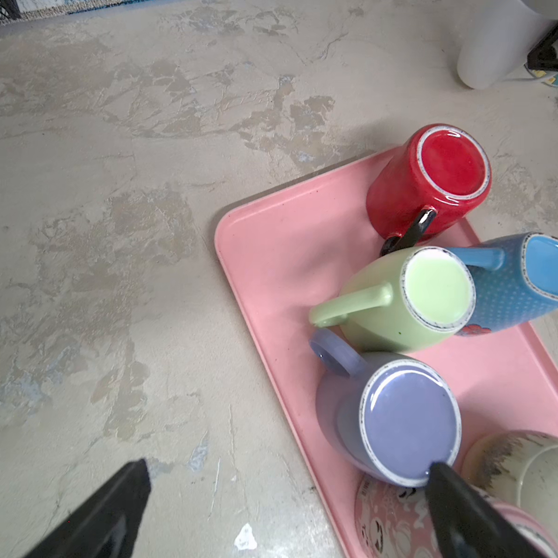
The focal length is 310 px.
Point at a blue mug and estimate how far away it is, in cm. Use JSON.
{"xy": [524, 267], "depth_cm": 23.5}
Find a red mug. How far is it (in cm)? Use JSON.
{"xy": [434, 179], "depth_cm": 26.8}
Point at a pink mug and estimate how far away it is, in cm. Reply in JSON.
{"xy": [394, 521], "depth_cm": 21.2}
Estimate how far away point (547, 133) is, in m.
0.428
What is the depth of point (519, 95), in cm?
43.9
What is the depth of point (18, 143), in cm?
31.0
